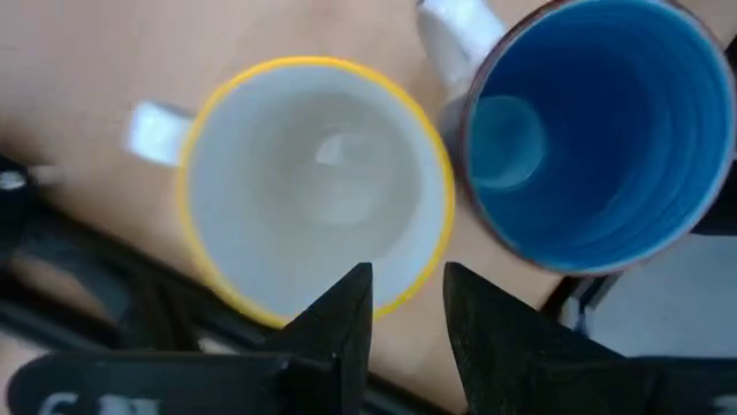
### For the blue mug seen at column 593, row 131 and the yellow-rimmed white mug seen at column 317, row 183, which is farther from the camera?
The yellow-rimmed white mug, I'd say.

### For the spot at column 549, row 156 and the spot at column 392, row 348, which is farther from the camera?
The spot at column 392, row 348, I'd say.

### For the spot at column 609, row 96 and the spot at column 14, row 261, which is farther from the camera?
The spot at column 14, row 261, I'd say.

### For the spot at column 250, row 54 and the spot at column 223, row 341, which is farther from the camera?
The spot at column 223, row 341, I'd say.

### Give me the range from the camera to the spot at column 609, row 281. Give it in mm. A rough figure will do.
About 233mm.

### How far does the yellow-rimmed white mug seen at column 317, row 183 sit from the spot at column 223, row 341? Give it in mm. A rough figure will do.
About 125mm.

